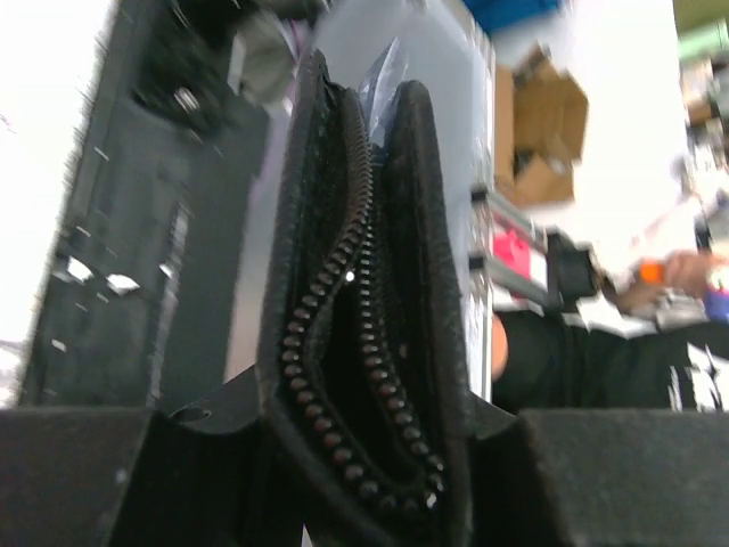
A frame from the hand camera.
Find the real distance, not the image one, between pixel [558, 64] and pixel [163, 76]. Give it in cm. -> 244.9 centimetres
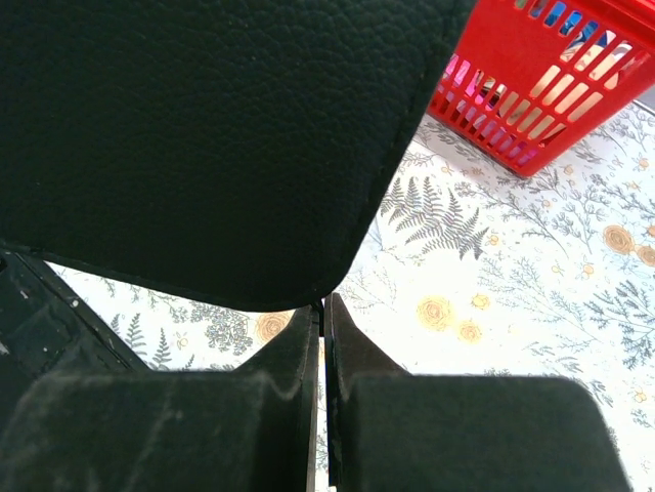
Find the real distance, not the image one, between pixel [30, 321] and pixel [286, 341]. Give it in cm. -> 41.5 centimetres
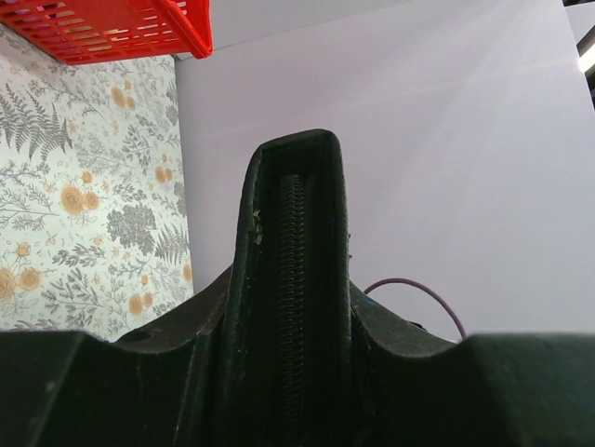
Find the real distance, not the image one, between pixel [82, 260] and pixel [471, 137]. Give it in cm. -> 81.9 centimetres
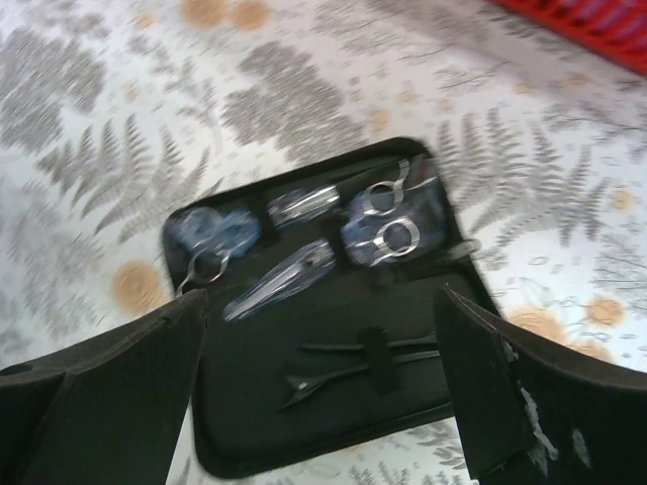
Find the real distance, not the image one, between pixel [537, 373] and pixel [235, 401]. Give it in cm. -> 23.6 centimetres
